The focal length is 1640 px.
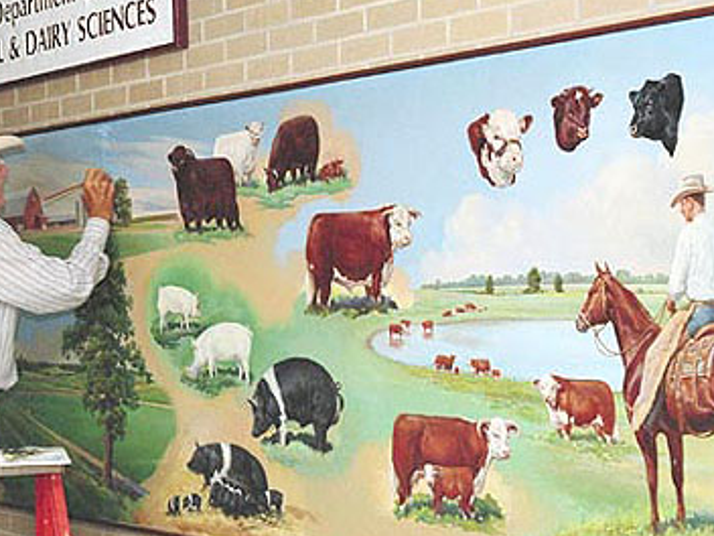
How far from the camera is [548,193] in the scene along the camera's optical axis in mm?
3809

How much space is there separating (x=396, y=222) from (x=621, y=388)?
813 mm

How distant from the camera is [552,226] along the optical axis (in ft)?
12.5

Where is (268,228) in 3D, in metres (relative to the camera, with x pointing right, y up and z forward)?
(-0.25, 0.11, 4.59)

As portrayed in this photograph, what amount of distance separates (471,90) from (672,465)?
3.41 feet

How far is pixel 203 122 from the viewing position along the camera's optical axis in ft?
15.8

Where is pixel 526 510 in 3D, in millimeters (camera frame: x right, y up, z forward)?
(395, -565, 3843)

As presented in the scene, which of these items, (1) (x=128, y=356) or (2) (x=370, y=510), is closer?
(2) (x=370, y=510)

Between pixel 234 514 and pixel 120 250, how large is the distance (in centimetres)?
96

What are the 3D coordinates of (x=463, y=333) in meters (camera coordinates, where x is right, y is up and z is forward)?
(0.26, -0.16, 3.99)

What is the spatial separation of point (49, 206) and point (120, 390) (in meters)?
0.74

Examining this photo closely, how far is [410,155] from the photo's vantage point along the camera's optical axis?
415cm

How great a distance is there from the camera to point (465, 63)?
4.00 m

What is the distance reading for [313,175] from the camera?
14.5 feet

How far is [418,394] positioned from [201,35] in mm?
1377

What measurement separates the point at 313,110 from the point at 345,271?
45cm

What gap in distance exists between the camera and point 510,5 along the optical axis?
153 inches

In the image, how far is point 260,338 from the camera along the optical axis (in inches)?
182

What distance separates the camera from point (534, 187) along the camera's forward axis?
12.6ft

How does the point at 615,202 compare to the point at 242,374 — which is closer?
the point at 615,202

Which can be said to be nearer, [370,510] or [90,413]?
[370,510]
